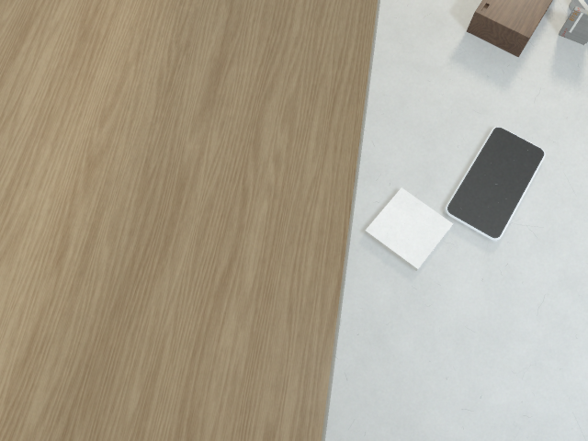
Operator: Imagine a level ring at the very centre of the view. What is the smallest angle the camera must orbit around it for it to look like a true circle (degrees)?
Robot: 26 deg
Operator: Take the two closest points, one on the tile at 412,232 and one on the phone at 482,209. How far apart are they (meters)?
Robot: 0.007 m
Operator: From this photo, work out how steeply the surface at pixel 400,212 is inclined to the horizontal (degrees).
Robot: 0 deg
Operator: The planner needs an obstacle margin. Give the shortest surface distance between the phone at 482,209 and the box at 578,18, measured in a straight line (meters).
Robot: 0.204 m
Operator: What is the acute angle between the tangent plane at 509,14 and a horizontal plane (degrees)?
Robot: 0 deg
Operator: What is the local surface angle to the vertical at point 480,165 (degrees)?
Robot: 90 deg
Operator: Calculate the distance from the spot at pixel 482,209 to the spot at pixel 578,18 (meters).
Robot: 0.336 m
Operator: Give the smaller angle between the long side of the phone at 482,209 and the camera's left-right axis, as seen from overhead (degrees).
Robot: 57 deg
